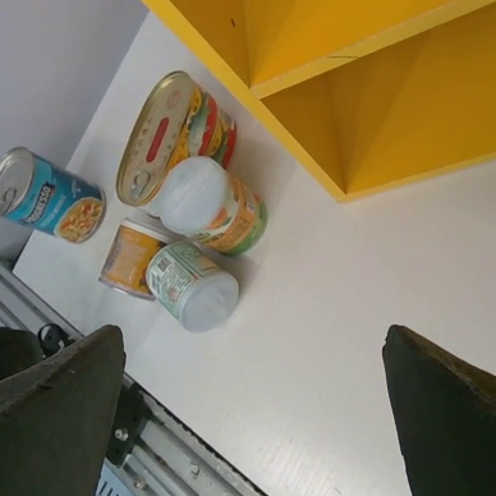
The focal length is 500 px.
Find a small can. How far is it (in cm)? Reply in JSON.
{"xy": [31, 192], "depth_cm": 56.5}
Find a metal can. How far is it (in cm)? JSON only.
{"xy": [182, 124], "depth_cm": 49.5}
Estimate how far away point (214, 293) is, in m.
0.48
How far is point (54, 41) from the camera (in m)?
0.69
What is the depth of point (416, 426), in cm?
11.9
